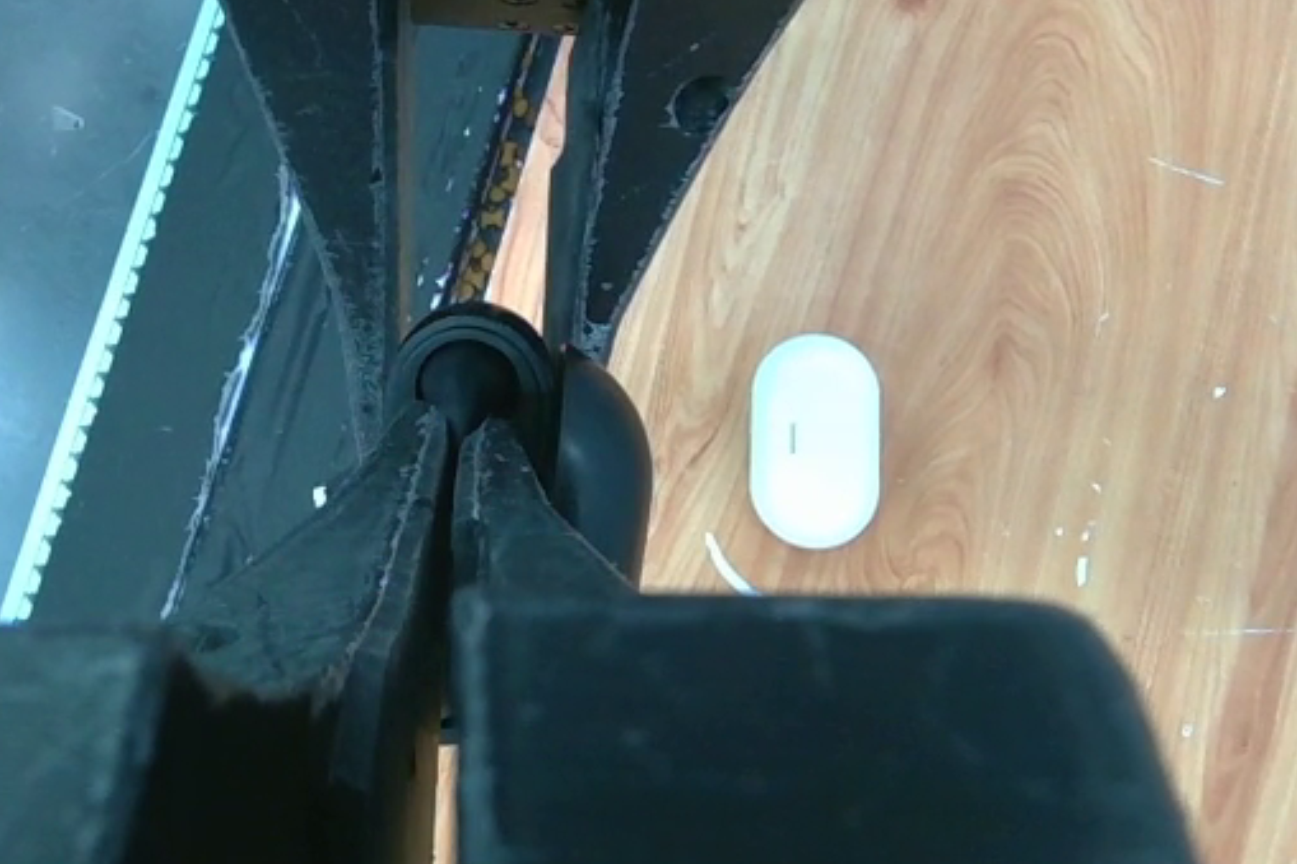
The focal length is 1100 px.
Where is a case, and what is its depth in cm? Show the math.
Pixel: (816, 439)
Opposite edges: (814, 335), (814, 549)
Apparent size = 549 - 335 = 214 px
True size ~ 6.7 cm
Depth = focal length * true size / apparent size = 1100 * 6.7 / 214 = 34.4 cm
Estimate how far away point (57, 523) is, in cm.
41.3
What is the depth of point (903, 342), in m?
0.360
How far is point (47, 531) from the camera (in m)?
0.413
